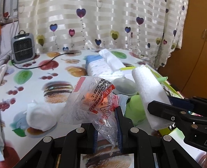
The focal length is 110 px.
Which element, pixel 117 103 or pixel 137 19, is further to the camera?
pixel 137 19

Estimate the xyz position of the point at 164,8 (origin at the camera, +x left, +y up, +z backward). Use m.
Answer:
(-0.528, 0.655, -0.660)

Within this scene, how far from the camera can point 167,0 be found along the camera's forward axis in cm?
62.1

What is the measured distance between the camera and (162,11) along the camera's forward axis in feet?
2.227

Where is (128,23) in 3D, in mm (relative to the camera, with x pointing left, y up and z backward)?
(-173, 418, -654)

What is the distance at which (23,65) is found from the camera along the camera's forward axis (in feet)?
1.266

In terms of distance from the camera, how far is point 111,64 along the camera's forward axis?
1.008 ft

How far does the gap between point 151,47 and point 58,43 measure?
0.803 metres

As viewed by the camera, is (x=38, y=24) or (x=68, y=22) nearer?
(x=38, y=24)

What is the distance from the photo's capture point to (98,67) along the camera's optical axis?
0.312 metres

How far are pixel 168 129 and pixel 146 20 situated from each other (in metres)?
0.829

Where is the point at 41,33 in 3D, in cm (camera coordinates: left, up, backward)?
(36.1, 29.0, -50.2)

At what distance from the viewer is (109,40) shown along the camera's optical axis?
0.744m

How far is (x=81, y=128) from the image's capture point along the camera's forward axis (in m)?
0.081

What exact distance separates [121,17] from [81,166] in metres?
0.787

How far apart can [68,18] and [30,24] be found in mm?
234

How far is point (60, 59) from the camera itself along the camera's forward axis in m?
0.460

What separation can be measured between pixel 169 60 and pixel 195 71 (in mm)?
335

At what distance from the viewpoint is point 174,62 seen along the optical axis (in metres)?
0.942

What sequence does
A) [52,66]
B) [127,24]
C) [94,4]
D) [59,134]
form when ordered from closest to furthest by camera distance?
[59,134] → [52,66] → [94,4] → [127,24]

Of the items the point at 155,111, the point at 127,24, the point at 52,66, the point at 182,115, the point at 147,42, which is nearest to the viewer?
the point at 182,115

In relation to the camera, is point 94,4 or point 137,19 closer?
point 94,4
